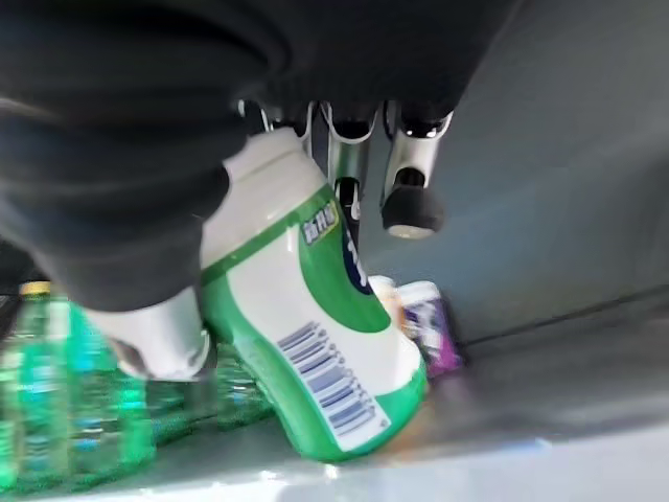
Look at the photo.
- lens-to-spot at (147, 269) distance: 67 millimetres
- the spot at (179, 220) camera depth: 63 millimetres
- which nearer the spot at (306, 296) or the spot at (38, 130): The spot at (38, 130)
